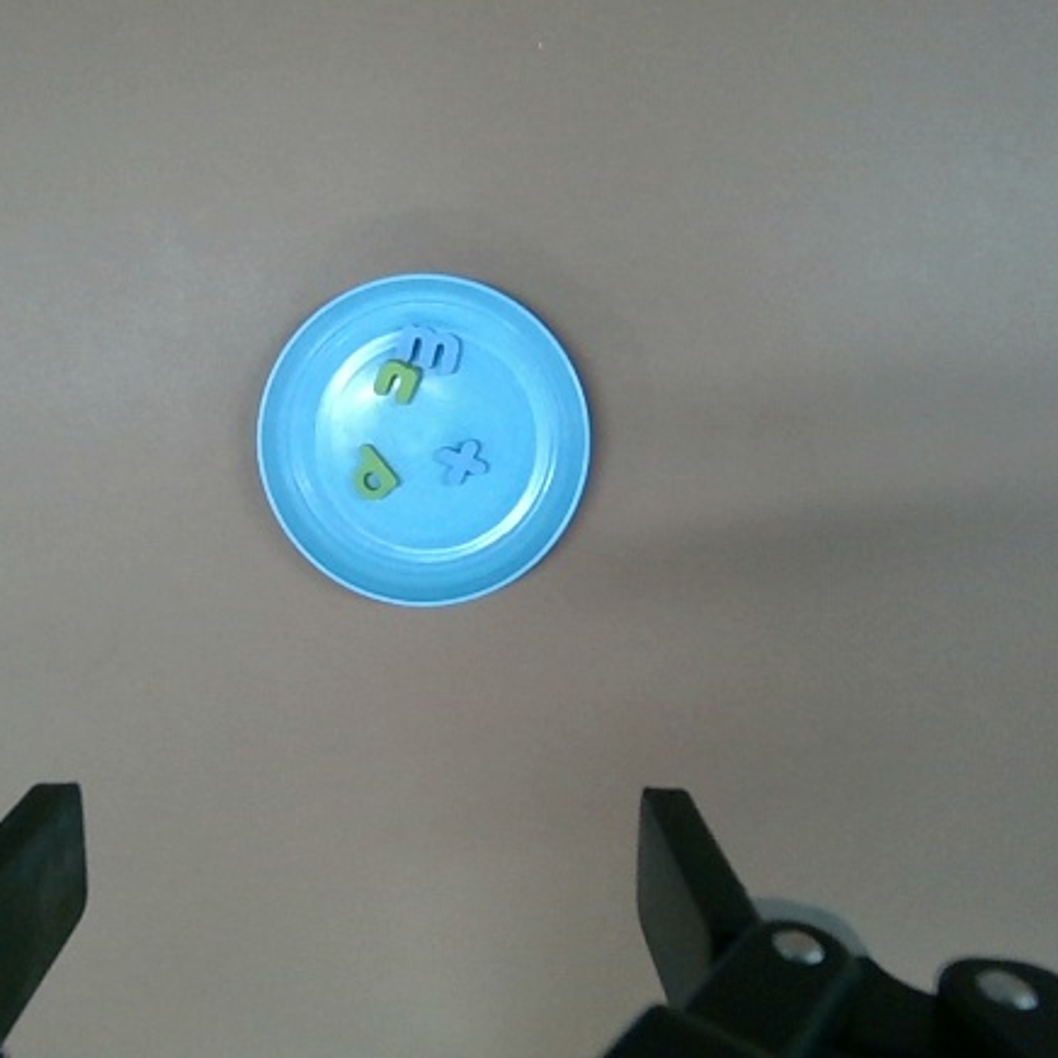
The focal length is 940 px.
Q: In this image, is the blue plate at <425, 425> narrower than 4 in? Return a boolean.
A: false
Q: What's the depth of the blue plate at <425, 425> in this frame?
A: 23.0 in
